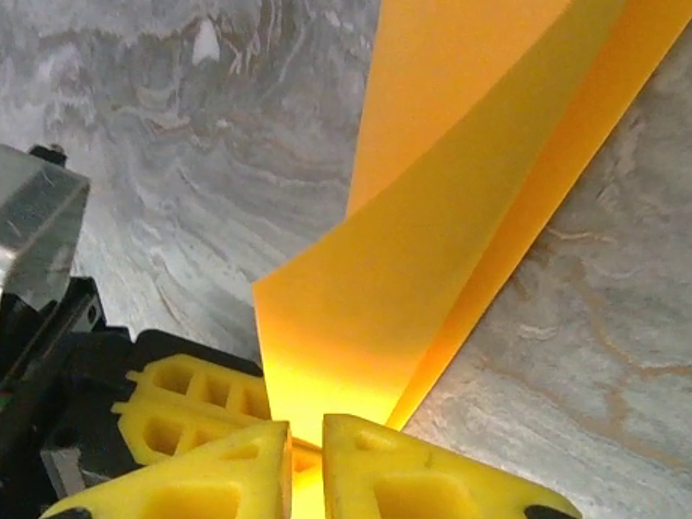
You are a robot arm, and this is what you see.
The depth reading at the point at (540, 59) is 0.116 m.
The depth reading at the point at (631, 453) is 0.117 m.
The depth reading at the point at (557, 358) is 0.127 m.
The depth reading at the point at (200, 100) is 0.232 m.
